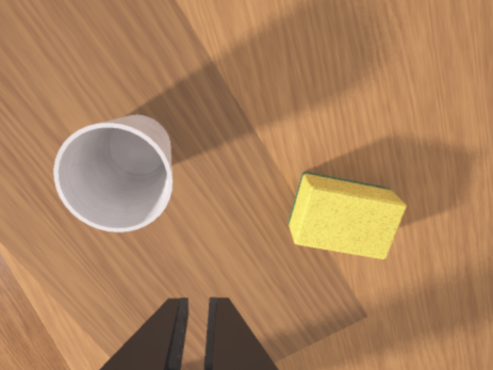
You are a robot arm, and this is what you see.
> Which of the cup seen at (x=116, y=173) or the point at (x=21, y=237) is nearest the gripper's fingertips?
The cup seen at (x=116, y=173).
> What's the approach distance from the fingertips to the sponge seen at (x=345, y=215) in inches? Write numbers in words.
Nine inches.
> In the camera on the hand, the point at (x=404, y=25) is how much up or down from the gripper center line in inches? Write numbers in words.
Up three inches.
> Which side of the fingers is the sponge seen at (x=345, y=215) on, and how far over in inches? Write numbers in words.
Right four inches.
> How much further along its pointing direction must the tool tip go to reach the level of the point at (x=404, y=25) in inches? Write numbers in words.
Ten inches.
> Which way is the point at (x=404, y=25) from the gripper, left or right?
Right.
